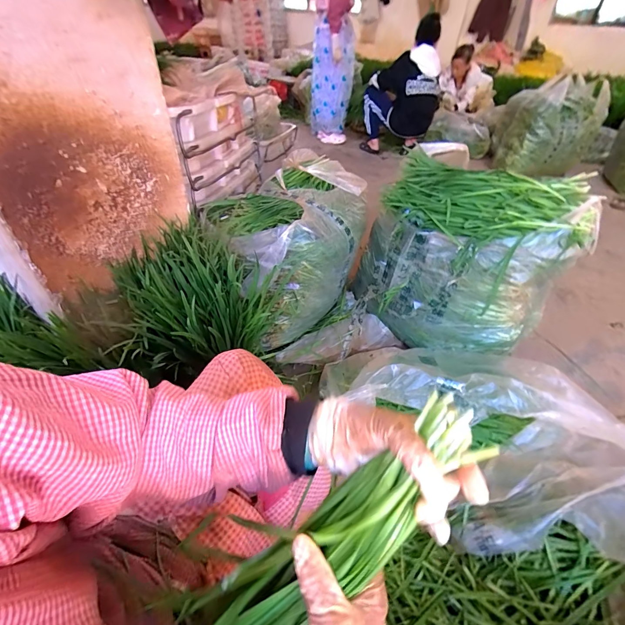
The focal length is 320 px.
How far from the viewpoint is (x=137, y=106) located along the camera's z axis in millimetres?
581

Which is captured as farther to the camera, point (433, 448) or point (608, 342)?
point (608, 342)

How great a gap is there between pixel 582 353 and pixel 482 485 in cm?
113.6

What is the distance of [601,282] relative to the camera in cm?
130.7

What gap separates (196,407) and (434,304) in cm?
71.6

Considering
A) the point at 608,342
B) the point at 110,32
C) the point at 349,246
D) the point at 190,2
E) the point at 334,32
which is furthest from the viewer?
the point at 334,32

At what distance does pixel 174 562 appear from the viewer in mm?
368

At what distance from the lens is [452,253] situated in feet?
2.576

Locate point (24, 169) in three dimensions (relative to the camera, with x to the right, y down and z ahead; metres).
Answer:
(-0.399, -0.198, 0.446)

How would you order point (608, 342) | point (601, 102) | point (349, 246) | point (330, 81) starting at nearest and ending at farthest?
point (349, 246)
point (608, 342)
point (601, 102)
point (330, 81)

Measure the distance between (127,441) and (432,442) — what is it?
9.23 inches

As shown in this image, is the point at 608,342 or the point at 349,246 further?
the point at 608,342

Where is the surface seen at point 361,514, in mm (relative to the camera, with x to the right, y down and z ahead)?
(35, 148, 235)

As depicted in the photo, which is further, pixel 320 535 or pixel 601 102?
pixel 601 102

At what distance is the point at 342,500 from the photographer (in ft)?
0.838

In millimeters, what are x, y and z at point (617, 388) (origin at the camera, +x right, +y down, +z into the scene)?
(903, 225, 953)

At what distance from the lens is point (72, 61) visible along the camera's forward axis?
1.535 feet

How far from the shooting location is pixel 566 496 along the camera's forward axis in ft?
1.891

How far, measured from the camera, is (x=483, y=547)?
58.1 cm

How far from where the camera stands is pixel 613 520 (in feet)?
1.893

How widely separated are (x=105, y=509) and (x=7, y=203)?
434 millimetres

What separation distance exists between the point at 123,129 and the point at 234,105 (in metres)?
0.449

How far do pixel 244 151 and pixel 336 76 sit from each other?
160.9 cm
